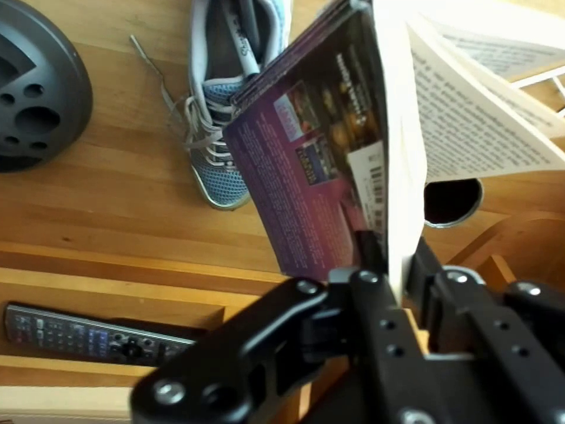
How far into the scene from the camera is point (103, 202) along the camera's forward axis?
55.0 centimetres

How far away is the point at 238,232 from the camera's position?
1.900ft

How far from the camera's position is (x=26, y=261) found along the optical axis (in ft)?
1.904

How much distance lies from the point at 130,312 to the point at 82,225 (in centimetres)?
18.1

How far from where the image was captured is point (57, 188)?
538 mm

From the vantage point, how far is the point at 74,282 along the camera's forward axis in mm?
446

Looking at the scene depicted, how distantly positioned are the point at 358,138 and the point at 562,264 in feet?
1.892

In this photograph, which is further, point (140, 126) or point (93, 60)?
point (140, 126)

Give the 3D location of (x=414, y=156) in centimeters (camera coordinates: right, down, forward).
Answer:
(4.6, -1.9, 14.7)

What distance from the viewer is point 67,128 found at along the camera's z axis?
43.6 cm

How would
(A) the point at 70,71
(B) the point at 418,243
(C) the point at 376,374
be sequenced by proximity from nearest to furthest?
(C) the point at 376,374
(B) the point at 418,243
(A) the point at 70,71

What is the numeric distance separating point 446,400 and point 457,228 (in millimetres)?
538

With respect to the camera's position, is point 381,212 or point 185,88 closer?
point 381,212

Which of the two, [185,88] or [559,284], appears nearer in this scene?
[185,88]

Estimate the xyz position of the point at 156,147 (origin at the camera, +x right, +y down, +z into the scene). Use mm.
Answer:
(-145, -74, 507)

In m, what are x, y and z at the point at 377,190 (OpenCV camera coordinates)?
(0.035, -0.008, 0.157)

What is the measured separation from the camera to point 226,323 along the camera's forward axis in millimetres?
106

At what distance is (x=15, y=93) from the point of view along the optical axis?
38.9cm

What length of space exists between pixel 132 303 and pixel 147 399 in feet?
1.252

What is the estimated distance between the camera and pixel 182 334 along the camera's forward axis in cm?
45.4

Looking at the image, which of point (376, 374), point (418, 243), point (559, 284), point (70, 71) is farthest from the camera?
point (559, 284)

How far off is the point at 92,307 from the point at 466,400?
435 mm

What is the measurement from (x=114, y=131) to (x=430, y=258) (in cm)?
43.8
